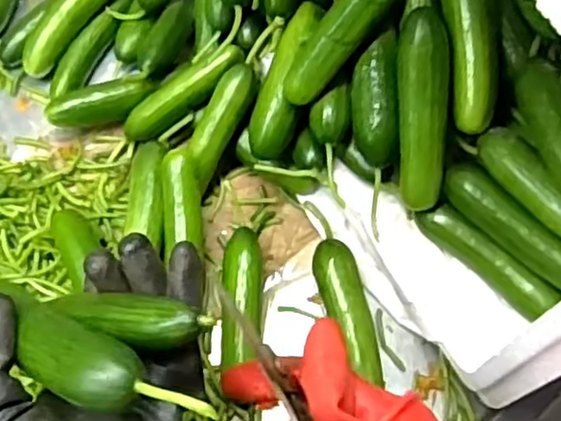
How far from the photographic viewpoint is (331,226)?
0.507 meters

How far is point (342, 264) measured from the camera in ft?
1.531

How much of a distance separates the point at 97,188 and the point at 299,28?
0.192 meters

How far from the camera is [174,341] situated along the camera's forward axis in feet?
0.940

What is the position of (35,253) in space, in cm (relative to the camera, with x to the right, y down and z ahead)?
(-17.8, 3.1, 46.5)

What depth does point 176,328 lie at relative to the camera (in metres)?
0.285

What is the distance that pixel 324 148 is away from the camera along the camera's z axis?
45.6cm

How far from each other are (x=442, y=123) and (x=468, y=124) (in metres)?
0.017

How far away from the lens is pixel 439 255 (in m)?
0.465

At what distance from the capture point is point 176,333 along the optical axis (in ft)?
0.936

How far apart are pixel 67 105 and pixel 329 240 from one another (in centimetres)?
22.0

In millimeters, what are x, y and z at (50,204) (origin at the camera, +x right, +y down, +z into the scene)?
(-174, -5, 486)

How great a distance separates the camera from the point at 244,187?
51.4cm

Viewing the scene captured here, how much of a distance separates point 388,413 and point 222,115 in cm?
24.8

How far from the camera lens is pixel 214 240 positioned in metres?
0.498

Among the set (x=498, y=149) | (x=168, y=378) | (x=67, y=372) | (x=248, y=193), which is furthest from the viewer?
(x=248, y=193)

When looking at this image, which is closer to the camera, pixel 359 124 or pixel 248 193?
pixel 359 124

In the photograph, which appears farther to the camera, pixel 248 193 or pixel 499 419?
pixel 248 193

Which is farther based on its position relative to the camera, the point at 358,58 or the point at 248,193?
the point at 248,193

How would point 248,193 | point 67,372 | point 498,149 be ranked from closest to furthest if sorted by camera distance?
1. point 67,372
2. point 498,149
3. point 248,193

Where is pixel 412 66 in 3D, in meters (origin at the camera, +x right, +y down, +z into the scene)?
(0.080, -0.089, 0.416)

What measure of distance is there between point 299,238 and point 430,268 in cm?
9.7

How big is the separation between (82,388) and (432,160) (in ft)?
0.855
